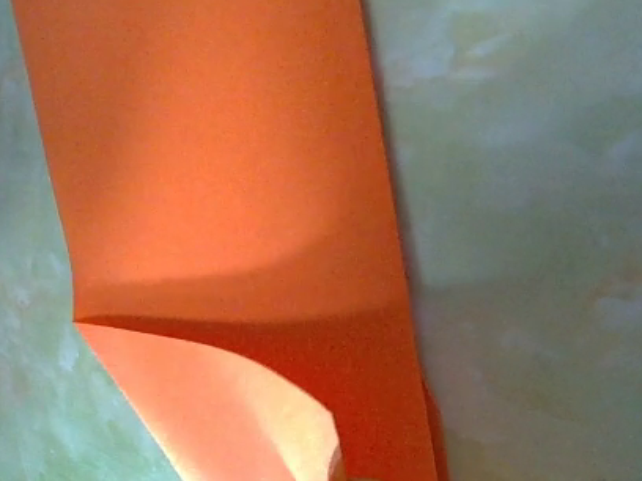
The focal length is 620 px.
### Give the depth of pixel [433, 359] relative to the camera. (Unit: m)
0.098

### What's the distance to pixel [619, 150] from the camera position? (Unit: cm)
7.7

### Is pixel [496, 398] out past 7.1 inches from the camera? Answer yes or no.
No.

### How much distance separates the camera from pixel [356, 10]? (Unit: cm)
9.5

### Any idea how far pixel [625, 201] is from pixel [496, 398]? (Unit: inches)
1.4

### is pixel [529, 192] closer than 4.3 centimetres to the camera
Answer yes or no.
No.

